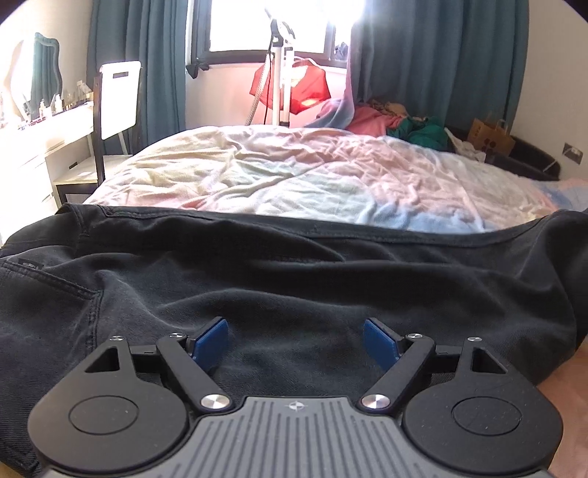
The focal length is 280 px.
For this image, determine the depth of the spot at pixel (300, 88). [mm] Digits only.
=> 1239
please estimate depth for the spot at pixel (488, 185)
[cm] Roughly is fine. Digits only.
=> 60
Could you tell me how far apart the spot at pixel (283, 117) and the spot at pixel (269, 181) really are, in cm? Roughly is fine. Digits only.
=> 104
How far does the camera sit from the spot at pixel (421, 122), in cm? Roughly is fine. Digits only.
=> 124
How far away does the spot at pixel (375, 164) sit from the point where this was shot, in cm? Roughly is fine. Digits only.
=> 56
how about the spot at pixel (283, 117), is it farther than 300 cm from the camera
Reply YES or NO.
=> NO.
